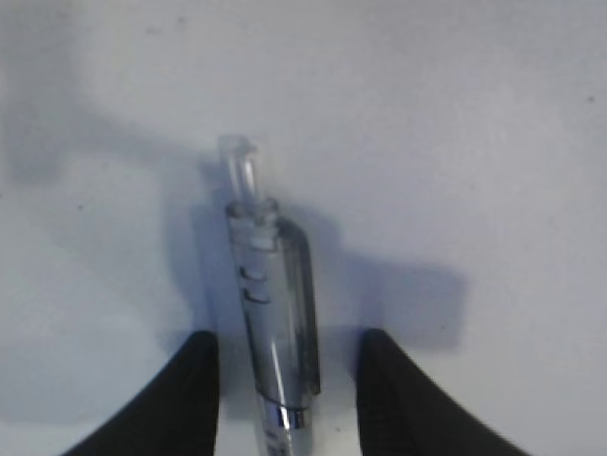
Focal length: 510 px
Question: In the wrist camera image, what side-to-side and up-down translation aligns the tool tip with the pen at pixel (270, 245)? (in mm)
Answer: Left 4 mm, then up 35 mm

